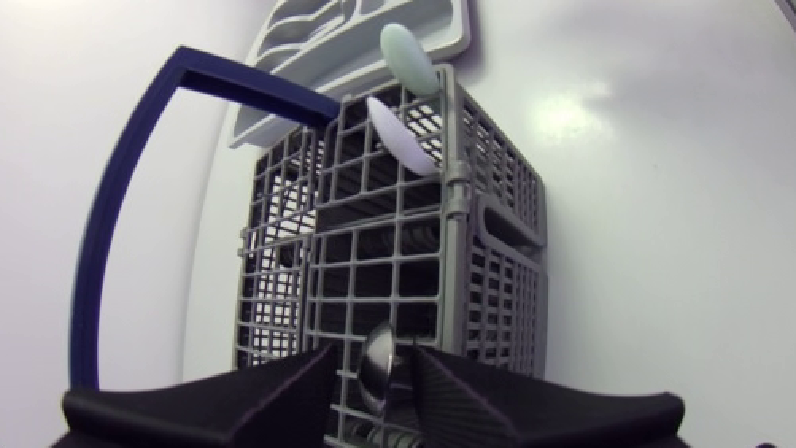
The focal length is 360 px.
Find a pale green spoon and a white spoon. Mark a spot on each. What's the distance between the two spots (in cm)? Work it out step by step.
Pale green spoon: pixel (412, 56), depth ~ 11.8 cm
White spoon: pixel (396, 127), depth ~ 10.8 cm
Gap across the image ~ 3.4 cm
Depth gap = 11.8 - 10.8 = 1.0 cm
Straight-line distance = sqrt(gap across the image**2 + depth gap**2) = sqrt(3.4**2 + 1.0**2) = 3.5 cm
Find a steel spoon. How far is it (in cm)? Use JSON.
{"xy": [380, 358], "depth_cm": 10.2}
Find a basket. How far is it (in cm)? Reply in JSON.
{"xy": [499, 270], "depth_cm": 14.0}
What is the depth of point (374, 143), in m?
0.149
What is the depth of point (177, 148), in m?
0.631
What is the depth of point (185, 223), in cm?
64.4
